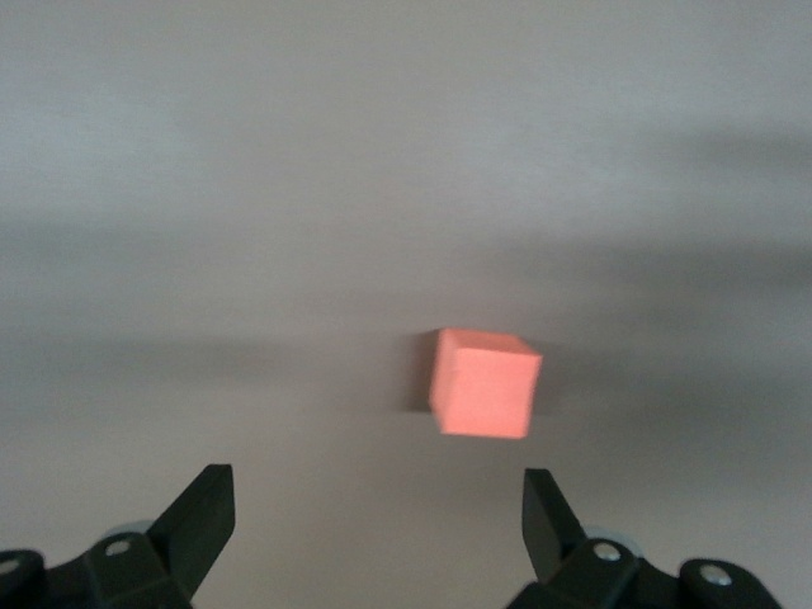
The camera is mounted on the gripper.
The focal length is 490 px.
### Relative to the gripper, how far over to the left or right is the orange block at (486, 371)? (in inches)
About 2.5 inches right.

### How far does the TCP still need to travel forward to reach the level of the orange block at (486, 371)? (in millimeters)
That'd be 174 millimeters.

